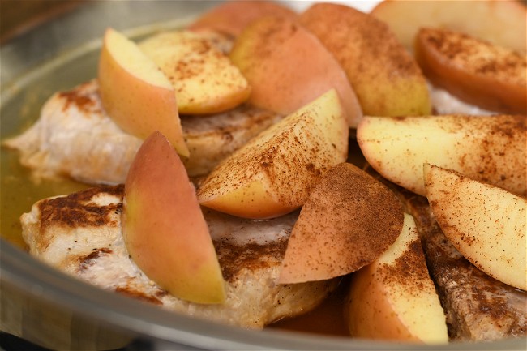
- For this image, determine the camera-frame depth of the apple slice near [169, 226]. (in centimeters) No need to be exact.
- Approx. 37 cm.
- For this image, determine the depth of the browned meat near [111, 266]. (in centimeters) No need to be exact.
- Approx. 40 cm.
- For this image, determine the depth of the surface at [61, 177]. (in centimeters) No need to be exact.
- Approx. 49 cm.
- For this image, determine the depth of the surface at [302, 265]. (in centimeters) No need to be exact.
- Approx. 38 cm.
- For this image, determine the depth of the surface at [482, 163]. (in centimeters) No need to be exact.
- Approx. 44 cm.
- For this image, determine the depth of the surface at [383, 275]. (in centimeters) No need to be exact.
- Approx. 39 cm.
